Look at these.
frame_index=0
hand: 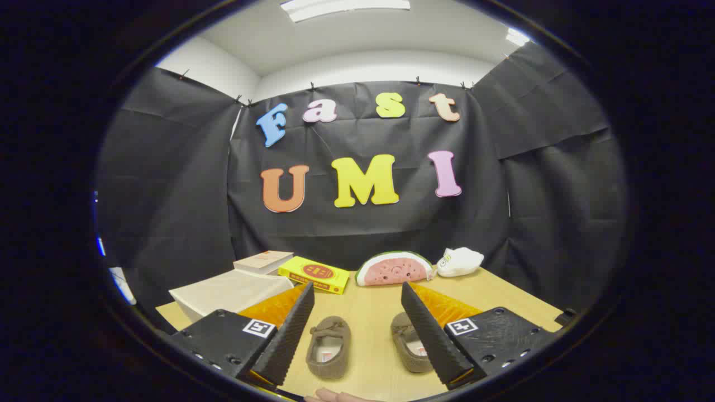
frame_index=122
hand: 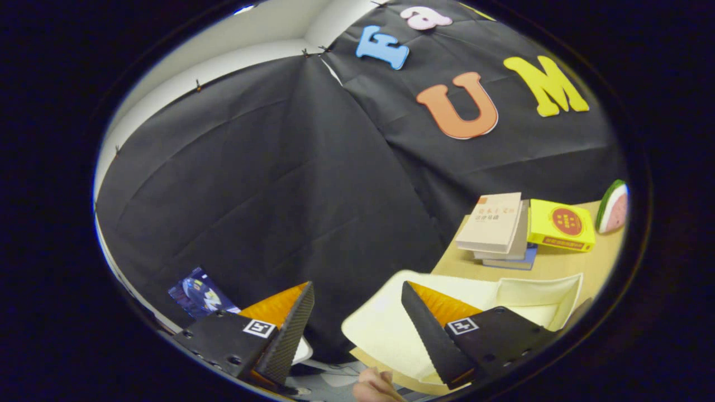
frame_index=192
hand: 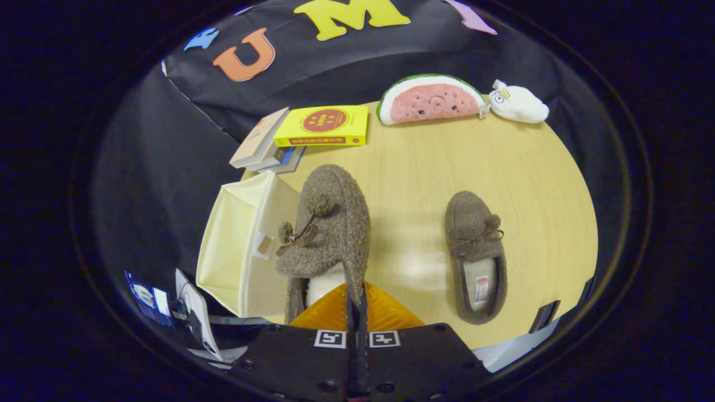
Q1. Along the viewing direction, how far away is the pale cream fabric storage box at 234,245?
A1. 13.0 inches.

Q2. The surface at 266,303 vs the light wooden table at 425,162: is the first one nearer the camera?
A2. Yes.

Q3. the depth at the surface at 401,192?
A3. 13.7 inches.

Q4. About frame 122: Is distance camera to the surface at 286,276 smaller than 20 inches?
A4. No.

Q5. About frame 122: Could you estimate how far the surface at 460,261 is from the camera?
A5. 21.1 inches.

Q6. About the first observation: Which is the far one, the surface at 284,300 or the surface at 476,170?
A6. The surface at 476,170.

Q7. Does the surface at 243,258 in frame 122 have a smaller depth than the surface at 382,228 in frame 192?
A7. No.

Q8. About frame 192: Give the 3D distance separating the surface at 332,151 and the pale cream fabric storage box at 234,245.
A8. 15.1 inches.

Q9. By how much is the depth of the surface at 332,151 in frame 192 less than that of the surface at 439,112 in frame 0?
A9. 19.3 inches.

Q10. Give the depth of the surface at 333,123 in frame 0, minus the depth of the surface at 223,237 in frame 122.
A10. 17.3 inches.

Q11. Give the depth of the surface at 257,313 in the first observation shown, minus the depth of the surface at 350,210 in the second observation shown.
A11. -30.1 inches.

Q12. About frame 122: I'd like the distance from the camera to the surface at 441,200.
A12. 35.5 inches.

